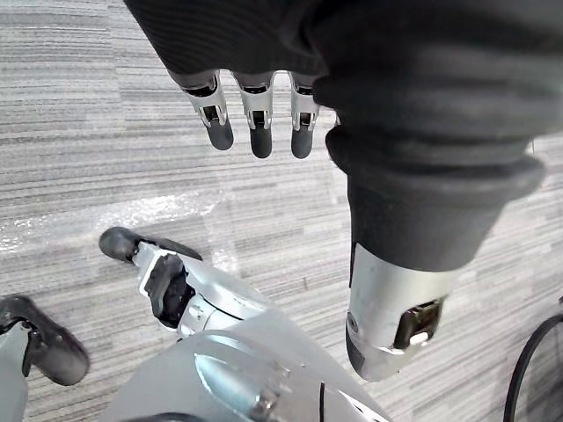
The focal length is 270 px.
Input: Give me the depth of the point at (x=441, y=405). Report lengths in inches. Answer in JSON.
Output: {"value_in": 32.0}
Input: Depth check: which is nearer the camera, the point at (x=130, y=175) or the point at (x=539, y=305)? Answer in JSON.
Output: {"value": "point at (x=130, y=175)"}
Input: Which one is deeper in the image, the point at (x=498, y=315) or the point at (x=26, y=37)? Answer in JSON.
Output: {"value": "point at (x=498, y=315)"}
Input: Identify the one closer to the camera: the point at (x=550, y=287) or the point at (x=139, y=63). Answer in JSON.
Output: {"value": "point at (x=139, y=63)"}
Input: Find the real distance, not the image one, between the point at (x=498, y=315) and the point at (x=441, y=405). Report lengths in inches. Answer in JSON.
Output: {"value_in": 14.4}
